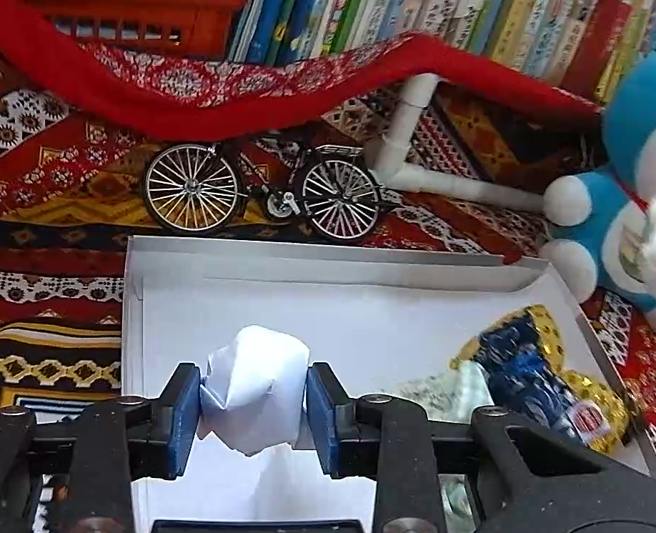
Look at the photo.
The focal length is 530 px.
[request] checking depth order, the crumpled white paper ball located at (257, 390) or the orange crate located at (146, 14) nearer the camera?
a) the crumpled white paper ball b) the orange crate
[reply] a)
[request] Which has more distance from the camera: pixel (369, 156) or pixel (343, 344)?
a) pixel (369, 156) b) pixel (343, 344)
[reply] a)
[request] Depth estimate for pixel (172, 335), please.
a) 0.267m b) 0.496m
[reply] a)
